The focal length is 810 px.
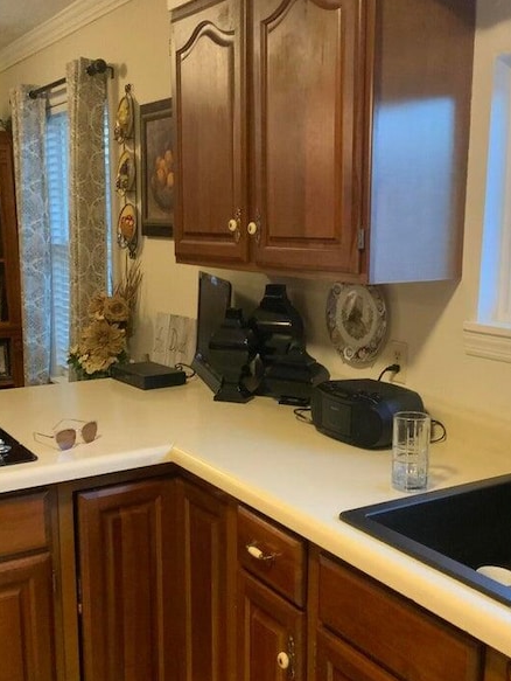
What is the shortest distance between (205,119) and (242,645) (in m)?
1.37

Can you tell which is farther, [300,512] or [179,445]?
[179,445]

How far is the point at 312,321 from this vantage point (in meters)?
2.43

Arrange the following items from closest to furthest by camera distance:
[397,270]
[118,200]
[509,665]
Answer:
[509,665] < [397,270] < [118,200]

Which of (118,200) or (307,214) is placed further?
(118,200)

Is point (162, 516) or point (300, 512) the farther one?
point (162, 516)

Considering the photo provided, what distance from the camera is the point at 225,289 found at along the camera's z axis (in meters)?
2.59

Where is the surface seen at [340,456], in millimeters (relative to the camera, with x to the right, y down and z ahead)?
(195, 267, 1857)

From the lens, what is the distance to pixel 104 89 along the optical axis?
348 centimetres

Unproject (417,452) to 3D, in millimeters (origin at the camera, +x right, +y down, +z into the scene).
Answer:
(331, 229, 1642)

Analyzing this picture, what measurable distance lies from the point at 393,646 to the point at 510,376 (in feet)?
2.48

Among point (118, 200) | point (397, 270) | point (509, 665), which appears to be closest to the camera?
point (509, 665)

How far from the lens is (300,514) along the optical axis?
1.52m

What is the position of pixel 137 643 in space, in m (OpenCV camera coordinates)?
(-0.30, 0.77, 2.05)

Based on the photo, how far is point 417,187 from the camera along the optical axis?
1.84m

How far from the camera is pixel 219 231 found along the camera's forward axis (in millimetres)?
2246

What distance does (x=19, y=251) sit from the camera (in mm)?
4642

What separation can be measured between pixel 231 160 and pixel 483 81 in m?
0.66

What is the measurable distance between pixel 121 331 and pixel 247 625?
62.1 inches

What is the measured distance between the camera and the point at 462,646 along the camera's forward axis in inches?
47.0

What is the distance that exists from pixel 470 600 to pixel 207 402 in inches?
52.0

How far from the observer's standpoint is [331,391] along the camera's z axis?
1.98m

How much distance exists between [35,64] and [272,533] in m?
3.44
